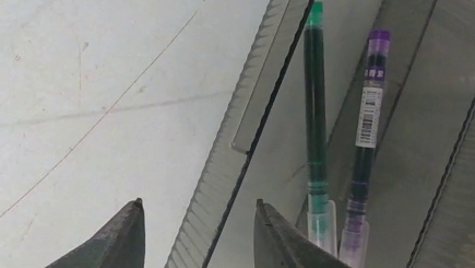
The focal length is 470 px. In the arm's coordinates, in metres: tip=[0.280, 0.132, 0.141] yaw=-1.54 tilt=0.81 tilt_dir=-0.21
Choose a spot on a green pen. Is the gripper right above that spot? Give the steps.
Green pen: at (317, 113)
Spot straight below the gripper: (143, 161)
Gap right in the picture ≈ 0.075 m
Gap up in the picture ≈ 0.030 m
Picture right, in the arm's axes = (cos(yaw), sin(yaw)) = (cos(-1.54), sin(-1.54)) = (0.031, -1.000)
Picture up, in the arm's axes = (-sin(yaw), cos(yaw)) = (1.000, 0.031)
Move = gap right * picture right + gap up * picture up = 0.075 * (0.031, -1.000) + 0.030 * (1.000, 0.031) = (0.032, -0.074) m
New position = tip + move = (0.280, 0.132) + (0.032, -0.074) = (0.312, 0.058) m
Length of the move = sqrt(0.032^2 + (-0.074)^2) = 0.081 m
Lined up (within 0.02 m)? 0.081 >= 0.02, so no
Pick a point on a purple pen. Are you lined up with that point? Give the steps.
Purple pen: at (365, 129)
Spot straight below the gripper: (143, 161)
Gap right in the picture ≈ 0.103 m
Gap up in the picture ≈ 0.022 m
Picture right, in the arm's axes = (cos(yaw), sin(yaw)) = (cos(-1.54), sin(-1.54)) = (0.031, -1.000)
Picture up, in the arm's axes = (-sin(yaw), cos(yaw)) = (1.000, 0.031)
Move = gap right * picture right + gap up * picture up = 0.103 * (0.031, -1.000) + 0.022 * (1.000, 0.031) = (0.025, -0.102) m
New position = tip + move = (0.280, 0.132) + (0.025, -0.102) = (0.305, 0.030) m
Length of the move = sqrt(0.025^2 + (-0.102)^2) = 0.105 m
Lined up (within 0.02 m)? 0.105 >= 0.02, so no
